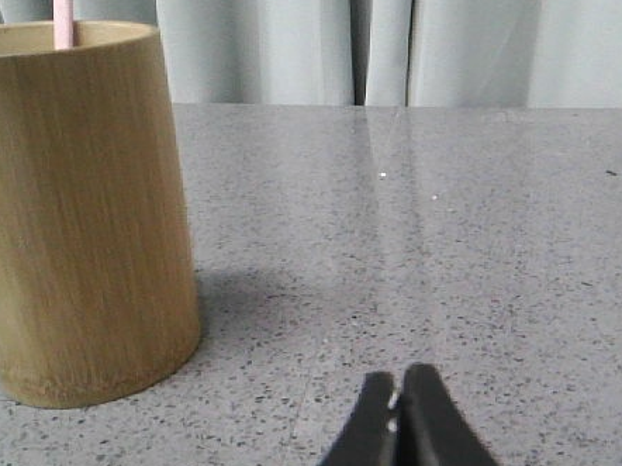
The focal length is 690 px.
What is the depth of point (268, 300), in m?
0.330
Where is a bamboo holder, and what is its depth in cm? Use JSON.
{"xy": [71, 227], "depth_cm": 23.0}
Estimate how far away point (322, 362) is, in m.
0.283
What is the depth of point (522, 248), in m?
0.379
